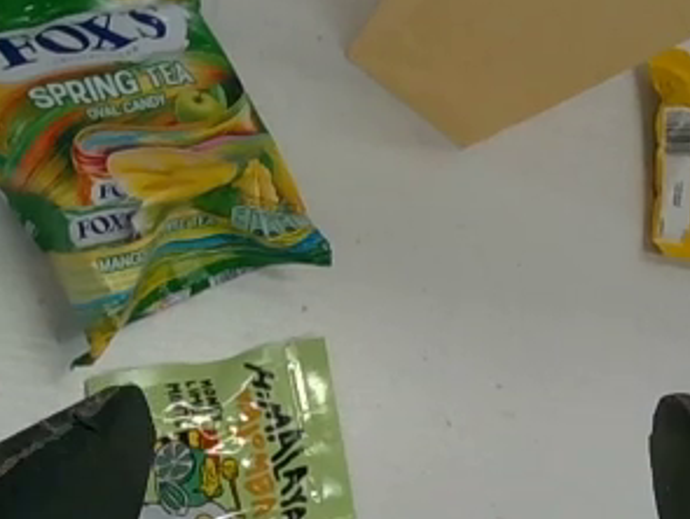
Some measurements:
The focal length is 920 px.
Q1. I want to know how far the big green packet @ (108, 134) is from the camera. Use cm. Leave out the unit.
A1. 37

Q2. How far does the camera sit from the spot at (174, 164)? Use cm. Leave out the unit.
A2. 37

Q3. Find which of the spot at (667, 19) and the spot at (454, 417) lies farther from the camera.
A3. spot at (454, 417)

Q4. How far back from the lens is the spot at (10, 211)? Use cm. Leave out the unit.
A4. 38

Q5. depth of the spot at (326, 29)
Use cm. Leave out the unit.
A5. 47

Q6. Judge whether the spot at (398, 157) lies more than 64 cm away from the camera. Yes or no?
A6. No

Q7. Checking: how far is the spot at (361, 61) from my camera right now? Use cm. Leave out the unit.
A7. 47

